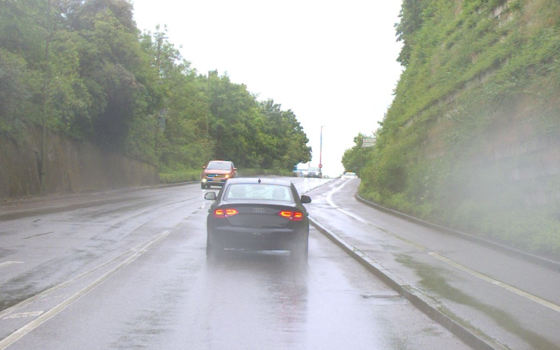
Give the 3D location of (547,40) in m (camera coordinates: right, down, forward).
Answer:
(6.37, -3.17, 34.74)

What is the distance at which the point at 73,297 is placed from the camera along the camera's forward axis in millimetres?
17186

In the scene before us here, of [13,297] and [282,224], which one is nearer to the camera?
[13,297]

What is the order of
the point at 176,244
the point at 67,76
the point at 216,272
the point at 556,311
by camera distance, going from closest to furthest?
1. the point at 556,311
2. the point at 216,272
3. the point at 176,244
4. the point at 67,76

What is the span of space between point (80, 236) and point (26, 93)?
16.0 m

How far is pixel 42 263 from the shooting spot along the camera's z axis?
72.4 feet

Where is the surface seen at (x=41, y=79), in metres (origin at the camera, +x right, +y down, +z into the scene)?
(-7.83, -3.11, 47.66)

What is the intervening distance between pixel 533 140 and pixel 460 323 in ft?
59.2

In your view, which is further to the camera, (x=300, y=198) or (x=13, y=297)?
(x=300, y=198)

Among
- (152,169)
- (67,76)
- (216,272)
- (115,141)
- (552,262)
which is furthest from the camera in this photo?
(152,169)

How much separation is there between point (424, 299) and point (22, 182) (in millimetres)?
30375

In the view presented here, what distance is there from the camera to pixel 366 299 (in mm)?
17590

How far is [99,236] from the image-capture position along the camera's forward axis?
29593 mm

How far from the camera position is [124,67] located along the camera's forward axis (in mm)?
56955

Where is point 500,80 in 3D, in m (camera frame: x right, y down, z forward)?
(5.77, -2.46, 38.14)

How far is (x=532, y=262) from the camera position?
927 inches

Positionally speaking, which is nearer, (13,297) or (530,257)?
(13,297)

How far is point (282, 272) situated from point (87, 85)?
115 ft

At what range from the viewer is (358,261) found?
2458 cm

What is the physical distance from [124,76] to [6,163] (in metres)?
15.9

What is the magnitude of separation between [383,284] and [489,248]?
7.20 metres

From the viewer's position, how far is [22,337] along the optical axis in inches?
514

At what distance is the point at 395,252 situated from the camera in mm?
25637
